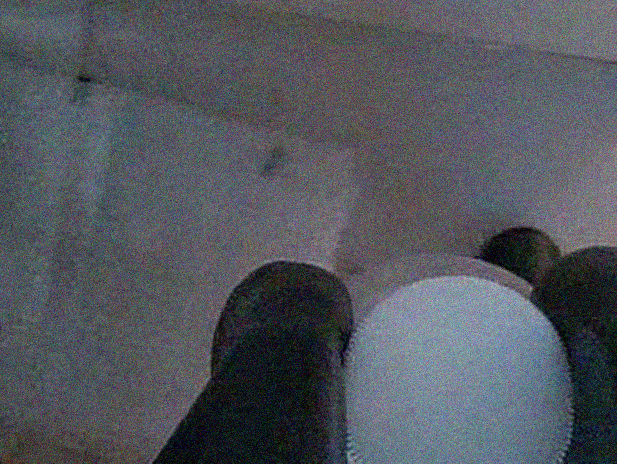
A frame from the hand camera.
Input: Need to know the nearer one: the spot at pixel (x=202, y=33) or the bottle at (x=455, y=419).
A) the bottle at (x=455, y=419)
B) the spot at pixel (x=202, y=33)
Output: A
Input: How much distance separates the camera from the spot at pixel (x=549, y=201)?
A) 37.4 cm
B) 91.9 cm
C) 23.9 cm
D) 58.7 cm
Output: D
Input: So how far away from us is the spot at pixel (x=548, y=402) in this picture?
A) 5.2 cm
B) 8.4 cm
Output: B
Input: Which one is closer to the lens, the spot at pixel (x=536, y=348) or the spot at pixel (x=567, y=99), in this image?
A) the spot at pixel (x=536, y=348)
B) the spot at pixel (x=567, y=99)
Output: A
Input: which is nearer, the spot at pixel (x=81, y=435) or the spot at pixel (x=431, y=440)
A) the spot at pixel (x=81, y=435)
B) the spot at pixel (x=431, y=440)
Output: B
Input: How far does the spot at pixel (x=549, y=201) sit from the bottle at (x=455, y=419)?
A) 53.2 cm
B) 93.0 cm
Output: A
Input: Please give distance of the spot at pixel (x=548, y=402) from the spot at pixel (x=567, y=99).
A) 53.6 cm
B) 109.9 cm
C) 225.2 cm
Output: A
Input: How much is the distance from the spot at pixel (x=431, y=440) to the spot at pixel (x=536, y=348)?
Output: 1.6 cm.
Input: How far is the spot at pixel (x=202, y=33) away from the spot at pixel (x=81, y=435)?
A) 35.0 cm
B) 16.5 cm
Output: A
